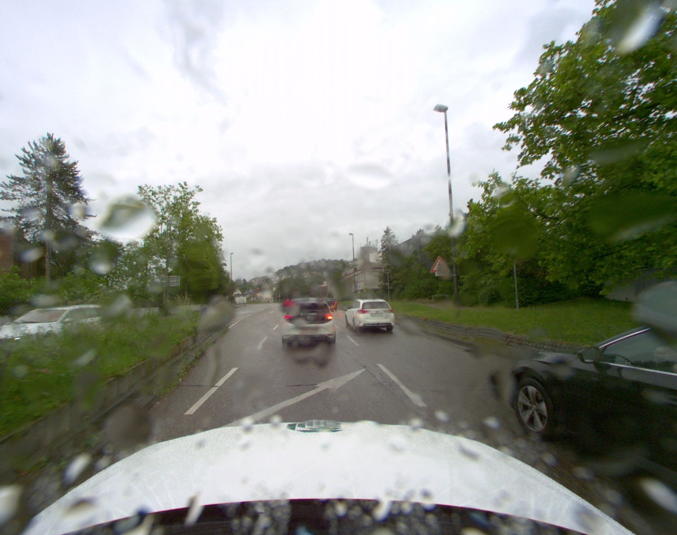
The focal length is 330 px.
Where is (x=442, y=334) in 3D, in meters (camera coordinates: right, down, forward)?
(3.76, 2.46, 12.50)

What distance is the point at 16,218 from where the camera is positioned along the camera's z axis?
30.2 m

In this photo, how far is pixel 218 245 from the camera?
5479 centimetres

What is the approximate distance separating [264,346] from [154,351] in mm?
4409

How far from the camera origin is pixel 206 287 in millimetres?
44068

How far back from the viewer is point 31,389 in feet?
9.75

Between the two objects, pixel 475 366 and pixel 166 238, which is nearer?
pixel 475 366

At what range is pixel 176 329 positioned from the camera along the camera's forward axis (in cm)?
922

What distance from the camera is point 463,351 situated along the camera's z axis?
9338mm

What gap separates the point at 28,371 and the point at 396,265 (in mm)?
48688

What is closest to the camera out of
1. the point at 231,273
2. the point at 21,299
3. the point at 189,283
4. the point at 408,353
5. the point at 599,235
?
the point at 408,353

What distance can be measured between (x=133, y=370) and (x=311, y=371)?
572cm

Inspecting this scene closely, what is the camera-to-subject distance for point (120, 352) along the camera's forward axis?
18.9ft

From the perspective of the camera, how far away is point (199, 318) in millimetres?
13649

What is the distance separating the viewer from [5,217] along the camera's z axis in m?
30.1

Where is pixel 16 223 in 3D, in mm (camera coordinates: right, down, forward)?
(-30588, -4091, 29501)

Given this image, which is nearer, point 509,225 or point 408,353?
point 408,353

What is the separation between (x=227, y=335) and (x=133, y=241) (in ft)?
125

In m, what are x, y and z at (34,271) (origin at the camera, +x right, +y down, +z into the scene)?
(-37.92, 0.40, 38.43)

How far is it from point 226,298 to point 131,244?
64.4 ft

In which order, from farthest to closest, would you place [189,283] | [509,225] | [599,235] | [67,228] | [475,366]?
1. [189,283]
2. [67,228]
3. [509,225]
4. [599,235]
5. [475,366]

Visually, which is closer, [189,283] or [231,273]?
[189,283]

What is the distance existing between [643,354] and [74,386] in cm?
537
